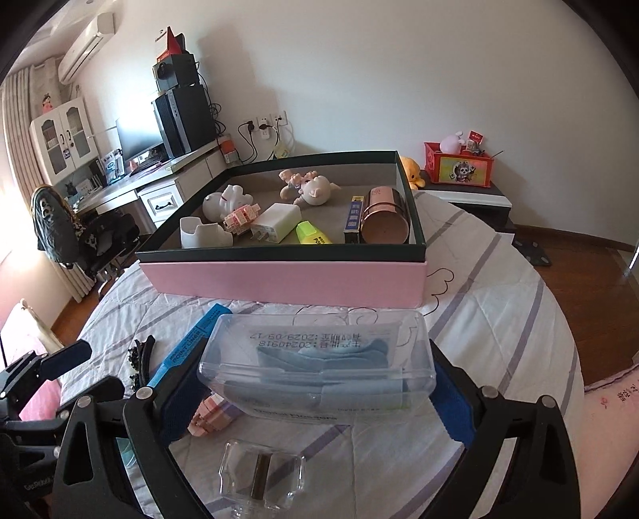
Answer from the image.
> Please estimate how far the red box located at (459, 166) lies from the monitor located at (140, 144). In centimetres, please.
191.2 cm.
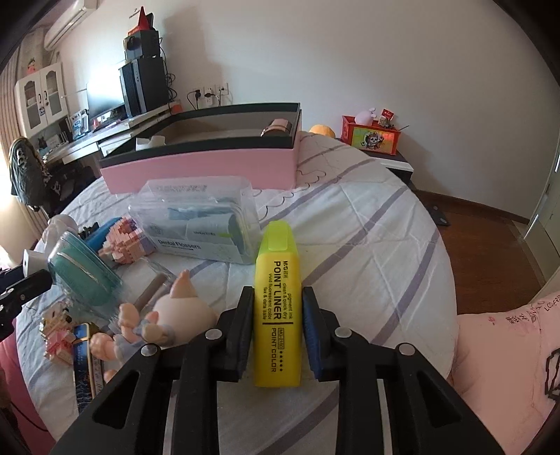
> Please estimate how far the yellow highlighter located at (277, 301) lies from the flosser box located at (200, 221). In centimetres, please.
7.2 cm.
